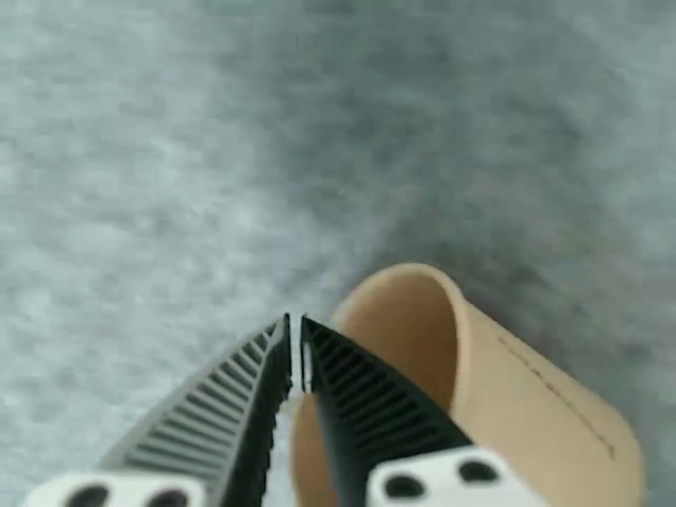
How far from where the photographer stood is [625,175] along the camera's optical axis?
0.450 feet

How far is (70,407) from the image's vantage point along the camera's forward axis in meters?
0.177

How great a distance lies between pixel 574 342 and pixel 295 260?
0.314ft

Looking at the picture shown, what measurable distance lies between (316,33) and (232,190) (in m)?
0.049

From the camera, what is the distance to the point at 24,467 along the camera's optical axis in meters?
0.190

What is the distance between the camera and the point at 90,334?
0.164m

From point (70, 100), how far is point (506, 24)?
120 mm

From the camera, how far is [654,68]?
127 mm

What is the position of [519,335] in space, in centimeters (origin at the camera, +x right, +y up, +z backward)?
(6.1, -2.6, -15.9)

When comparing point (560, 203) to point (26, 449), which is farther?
point (26, 449)

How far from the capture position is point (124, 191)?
0.144 metres

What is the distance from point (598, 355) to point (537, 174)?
0.221 ft

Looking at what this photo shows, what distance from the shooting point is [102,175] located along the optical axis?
14.2 centimetres

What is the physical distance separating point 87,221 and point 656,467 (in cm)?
22.1

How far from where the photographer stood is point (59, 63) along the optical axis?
0.131 m

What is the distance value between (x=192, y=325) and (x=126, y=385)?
0.037 metres

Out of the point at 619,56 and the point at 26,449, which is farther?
the point at 26,449

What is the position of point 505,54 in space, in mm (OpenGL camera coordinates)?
(44, 53, -126)

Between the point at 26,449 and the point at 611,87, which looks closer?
the point at 611,87

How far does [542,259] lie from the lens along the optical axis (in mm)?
147

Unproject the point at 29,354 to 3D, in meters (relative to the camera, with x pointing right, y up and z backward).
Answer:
(-0.108, -0.034, -0.168)
